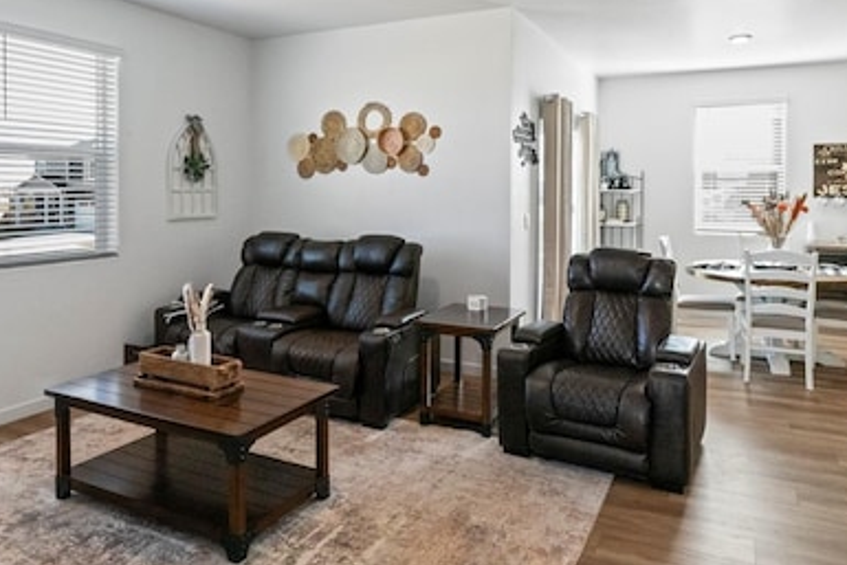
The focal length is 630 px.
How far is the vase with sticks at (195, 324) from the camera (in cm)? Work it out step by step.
Endpoints: (209, 283), (198, 364)
Real size ≈ 37.5 cm
Apparent size = √((209 − 198)² + (364 − 283)²) = 82 px
Distance = focal length × real size / apparent size = 630 × 37.5 / 82 = 288.1 cm
